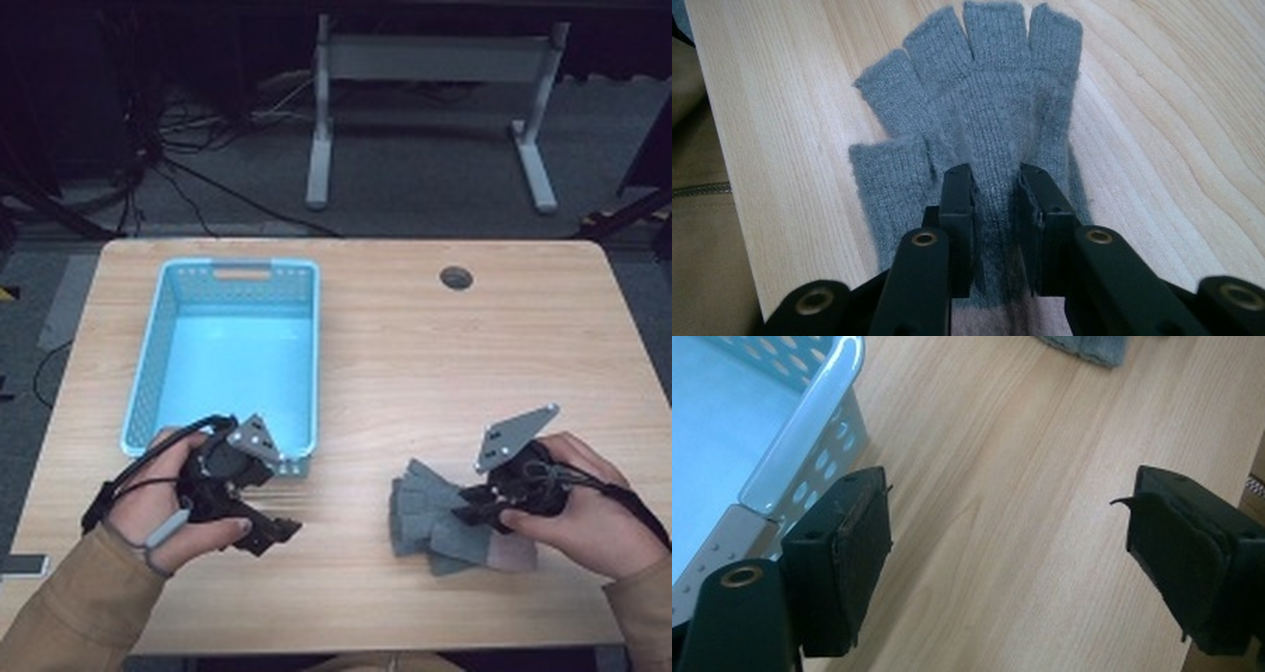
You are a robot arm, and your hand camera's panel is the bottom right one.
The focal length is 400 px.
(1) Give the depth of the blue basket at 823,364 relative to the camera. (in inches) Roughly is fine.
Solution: 5 in or so.
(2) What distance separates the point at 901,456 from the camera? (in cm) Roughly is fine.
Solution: It's roughly 20 cm from the lens.
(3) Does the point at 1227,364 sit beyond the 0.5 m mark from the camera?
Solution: No.
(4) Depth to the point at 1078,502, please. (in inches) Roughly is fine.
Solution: It's roughly 8 in from the lens.
